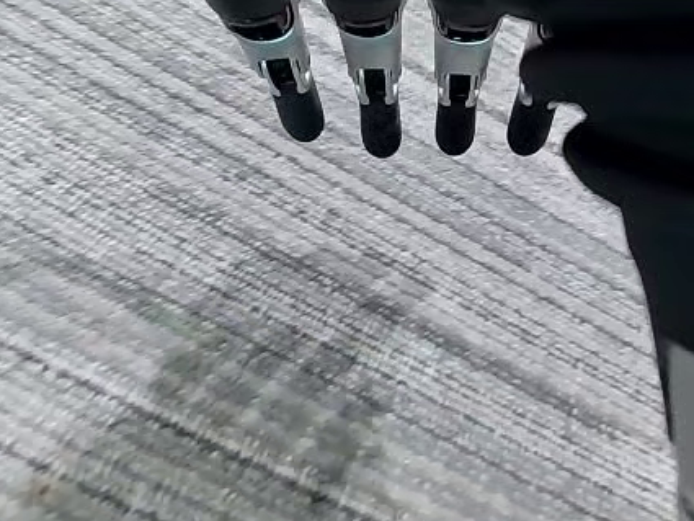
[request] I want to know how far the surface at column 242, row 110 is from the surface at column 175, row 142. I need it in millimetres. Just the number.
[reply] 43
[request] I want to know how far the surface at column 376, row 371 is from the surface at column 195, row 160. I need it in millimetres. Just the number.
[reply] 136
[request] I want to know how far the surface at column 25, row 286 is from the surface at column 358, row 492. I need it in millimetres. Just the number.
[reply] 151
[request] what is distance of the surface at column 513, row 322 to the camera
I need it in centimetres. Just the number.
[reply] 26.7
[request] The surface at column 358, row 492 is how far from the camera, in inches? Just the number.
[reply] 8.1
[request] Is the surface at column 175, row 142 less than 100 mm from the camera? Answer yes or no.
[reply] no
